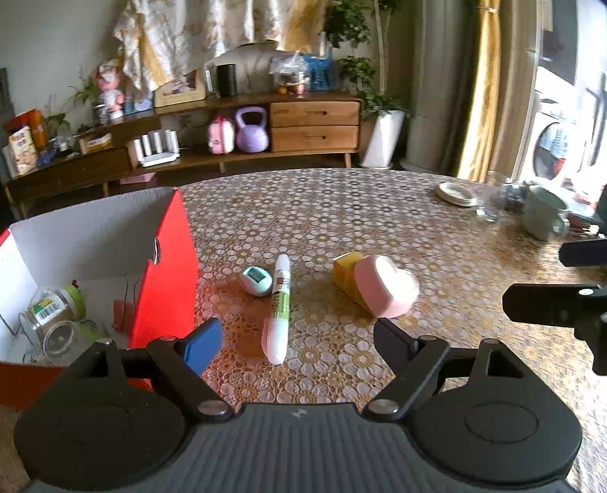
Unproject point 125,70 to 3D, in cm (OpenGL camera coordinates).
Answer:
(-104.4, 105.1, -124.2)

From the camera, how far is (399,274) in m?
0.28

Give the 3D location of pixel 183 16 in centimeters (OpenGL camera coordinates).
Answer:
(-67.9, 133.2, -117.1)

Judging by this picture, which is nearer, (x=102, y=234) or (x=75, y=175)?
(x=102, y=234)

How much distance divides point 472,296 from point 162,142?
5.874 ft

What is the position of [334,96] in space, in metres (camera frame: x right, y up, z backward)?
(0.180, 0.862, -1.507)

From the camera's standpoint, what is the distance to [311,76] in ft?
5.24

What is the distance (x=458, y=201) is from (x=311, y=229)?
281 millimetres

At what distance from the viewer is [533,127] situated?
1.22 meters

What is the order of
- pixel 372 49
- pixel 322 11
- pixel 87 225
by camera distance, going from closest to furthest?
pixel 87 225, pixel 322 11, pixel 372 49

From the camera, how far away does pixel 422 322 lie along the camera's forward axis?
0.897ft

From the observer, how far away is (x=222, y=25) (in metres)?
1.24

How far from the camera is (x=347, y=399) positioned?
211 mm

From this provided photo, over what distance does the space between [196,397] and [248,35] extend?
1.75 meters

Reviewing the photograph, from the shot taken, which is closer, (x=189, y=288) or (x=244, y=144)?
(x=189, y=288)

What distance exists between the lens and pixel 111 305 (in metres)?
0.28

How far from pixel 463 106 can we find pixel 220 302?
1.68 m

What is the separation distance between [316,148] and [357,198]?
3.994 ft

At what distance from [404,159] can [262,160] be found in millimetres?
967

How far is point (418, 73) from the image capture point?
1.43 meters

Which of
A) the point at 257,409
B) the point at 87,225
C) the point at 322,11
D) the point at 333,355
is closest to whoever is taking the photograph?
the point at 257,409

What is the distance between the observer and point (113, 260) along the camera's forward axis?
1.001 feet

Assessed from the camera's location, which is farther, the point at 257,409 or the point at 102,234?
the point at 102,234
